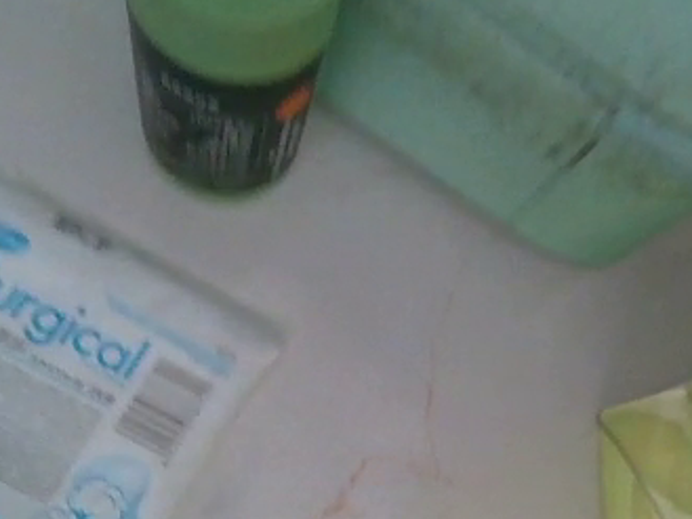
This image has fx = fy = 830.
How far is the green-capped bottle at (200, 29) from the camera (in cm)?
19.1
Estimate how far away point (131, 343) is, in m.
0.248
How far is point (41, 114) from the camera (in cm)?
25.8
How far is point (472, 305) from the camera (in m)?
0.293
